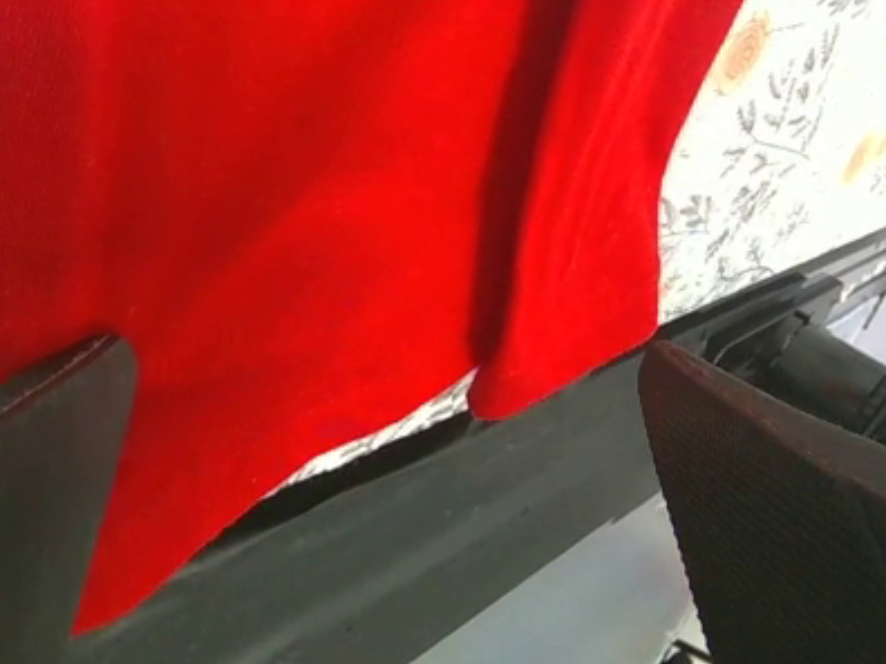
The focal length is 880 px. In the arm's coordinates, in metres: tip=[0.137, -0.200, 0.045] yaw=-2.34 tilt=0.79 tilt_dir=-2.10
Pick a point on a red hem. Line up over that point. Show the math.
Red hem: at (274, 472)
Going straight down, the gripper lands at: (263, 268)
Error right in the picture: about -0.006 m
Error up in the picture: about -0.056 m
Picture right, in the arm's axes = (cos(yaw), sin(yaw)) = (cos(-2.34), sin(-2.34)) = (-0.696, -0.718)
Picture up, in the arm's axes = (-sin(yaw), cos(yaw)) = (0.718, -0.696)
Move = error right * picture right + error up * picture up = -0.006 * (-0.696, -0.718) + (-0.056) * (0.718, -0.696) = (-0.036, 0.043) m
Target = tip + move = (0.137, -0.200) + (-0.036, 0.043) = (0.101, -0.157) m
Distance to move = sqrt((-0.036)^2 + 0.043^2) = 0.056 m
Lined up to begin with (within 0.02 m)? 0.056 >= 0.02, so no
